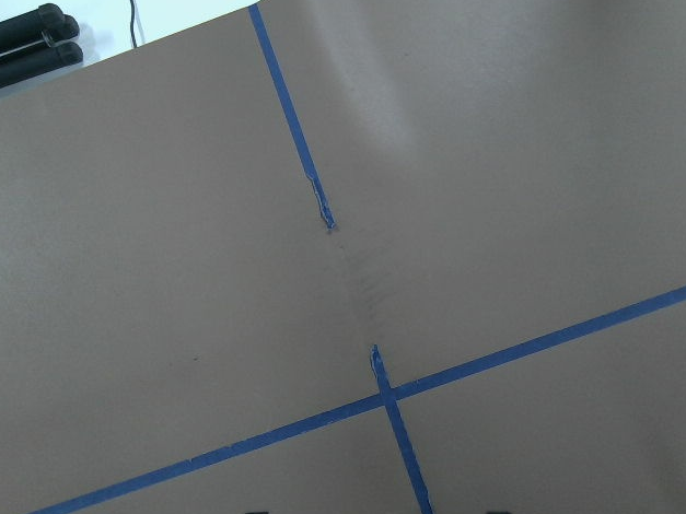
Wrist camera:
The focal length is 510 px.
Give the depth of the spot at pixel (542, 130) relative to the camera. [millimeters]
It's roughly 446 mm from the lens.
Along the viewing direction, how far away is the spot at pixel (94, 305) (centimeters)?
It's about 45.5 cm away.
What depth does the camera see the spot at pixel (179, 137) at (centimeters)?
It's 48.8 cm away.
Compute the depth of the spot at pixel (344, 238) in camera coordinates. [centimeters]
I'd estimate 44.3 cm.
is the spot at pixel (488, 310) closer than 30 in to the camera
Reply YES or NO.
YES
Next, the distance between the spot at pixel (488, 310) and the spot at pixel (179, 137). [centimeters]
Roughly 32.5 cm.
